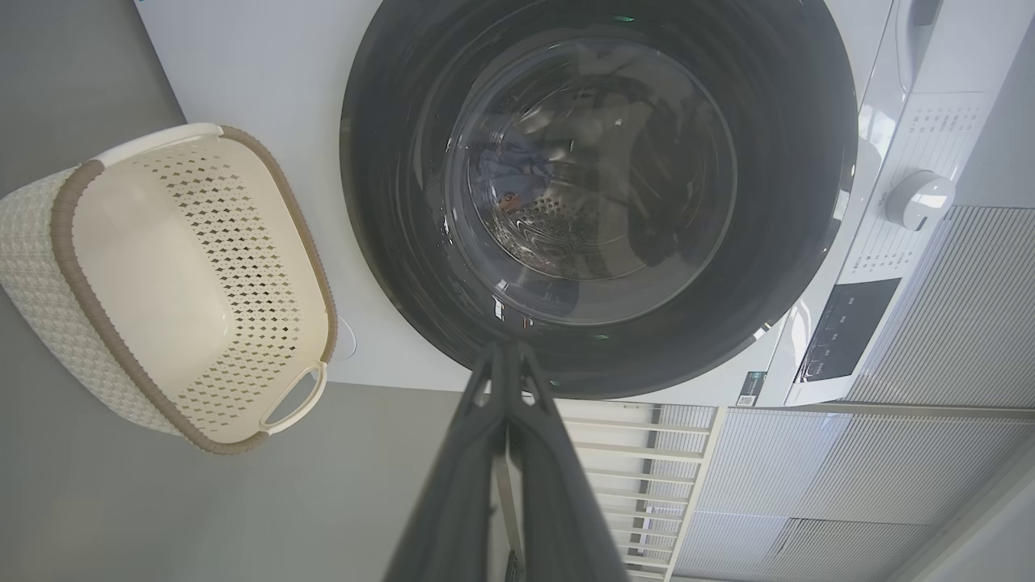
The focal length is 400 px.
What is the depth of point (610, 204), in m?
0.415
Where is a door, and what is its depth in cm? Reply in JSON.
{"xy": [389, 162], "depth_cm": 37.1}
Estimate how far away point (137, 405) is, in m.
0.314
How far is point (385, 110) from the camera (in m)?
0.349
